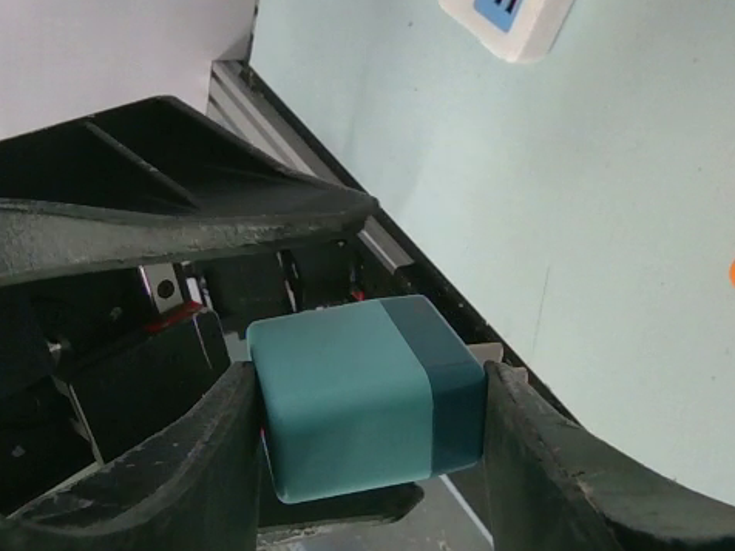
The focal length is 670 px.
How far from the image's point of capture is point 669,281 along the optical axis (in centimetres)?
36.7

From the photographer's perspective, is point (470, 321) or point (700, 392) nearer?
point (700, 392)

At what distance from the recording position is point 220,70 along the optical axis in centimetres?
75.9

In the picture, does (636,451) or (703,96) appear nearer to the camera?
(703,96)

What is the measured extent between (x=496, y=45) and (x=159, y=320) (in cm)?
28.1

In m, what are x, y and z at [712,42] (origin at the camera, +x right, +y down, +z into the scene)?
(0.169, -0.114, 0.323)

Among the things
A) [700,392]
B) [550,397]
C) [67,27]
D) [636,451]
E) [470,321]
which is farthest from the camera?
[67,27]

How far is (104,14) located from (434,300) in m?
0.436

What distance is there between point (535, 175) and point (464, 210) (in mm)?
73

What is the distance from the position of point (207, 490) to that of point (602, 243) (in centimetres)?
35.7

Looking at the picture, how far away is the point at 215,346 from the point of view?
0.695 feet

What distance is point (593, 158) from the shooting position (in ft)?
1.281

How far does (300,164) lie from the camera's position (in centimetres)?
64.2

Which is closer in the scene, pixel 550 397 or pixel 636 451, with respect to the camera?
pixel 636 451

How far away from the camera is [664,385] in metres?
0.383

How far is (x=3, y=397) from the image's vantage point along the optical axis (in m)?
0.167

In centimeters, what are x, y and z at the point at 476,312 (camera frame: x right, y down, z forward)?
(8.3, 2.8, 50.6)

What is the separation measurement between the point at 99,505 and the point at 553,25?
38.2 centimetres

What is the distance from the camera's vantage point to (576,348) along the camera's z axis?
0.431 meters

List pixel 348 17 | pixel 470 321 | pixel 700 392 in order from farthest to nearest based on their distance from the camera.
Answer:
pixel 348 17, pixel 470 321, pixel 700 392

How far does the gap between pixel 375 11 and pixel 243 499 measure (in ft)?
1.591

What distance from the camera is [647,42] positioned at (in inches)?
13.76

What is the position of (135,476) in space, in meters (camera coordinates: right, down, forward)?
(-0.029, 0.025, 0.082)
